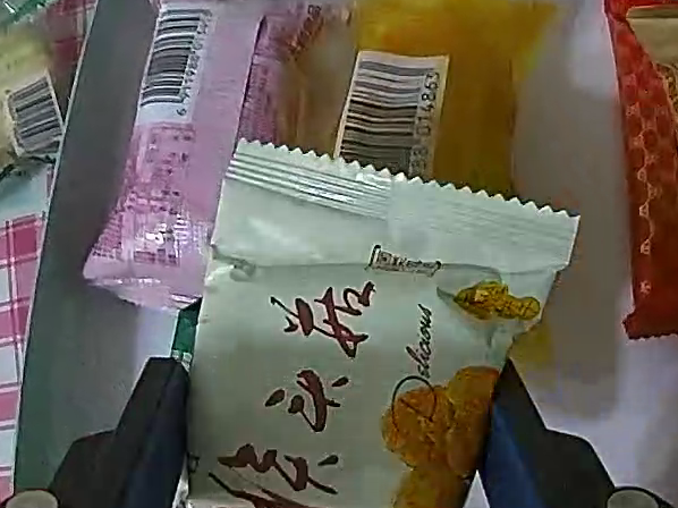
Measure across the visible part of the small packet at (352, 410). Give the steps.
Physical span ≈ 4.6 cm
Endpoints: (193, 374), (484, 440)
Span in the image = sqrt((484 - 193)^2 + (440 - 374)^2) = 298 px
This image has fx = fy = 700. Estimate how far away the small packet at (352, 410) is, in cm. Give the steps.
Depth = focal length * physical span / span in the image = 700 * 4.6 / 298 = 10.8 cm
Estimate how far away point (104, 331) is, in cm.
19.5
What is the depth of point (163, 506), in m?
0.091
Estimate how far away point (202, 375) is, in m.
0.106
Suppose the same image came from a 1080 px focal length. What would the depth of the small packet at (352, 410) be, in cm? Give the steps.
Depth = focal length * physical span / span in the image = 1080 * 4.6 / 298 = 16.7 cm
